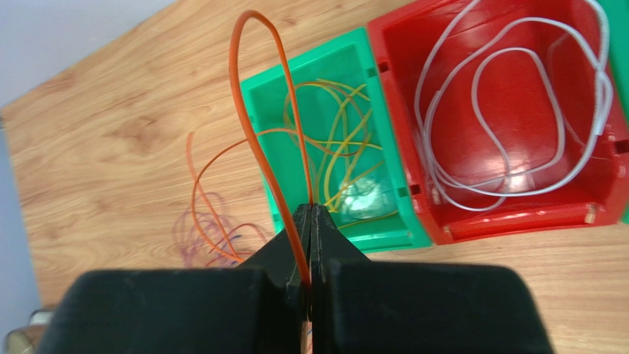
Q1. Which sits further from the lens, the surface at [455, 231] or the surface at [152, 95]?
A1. the surface at [152, 95]

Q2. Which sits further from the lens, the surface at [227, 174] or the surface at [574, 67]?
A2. the surface at [227, 174]

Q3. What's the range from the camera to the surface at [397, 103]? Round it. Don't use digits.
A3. twenty-two centimetres

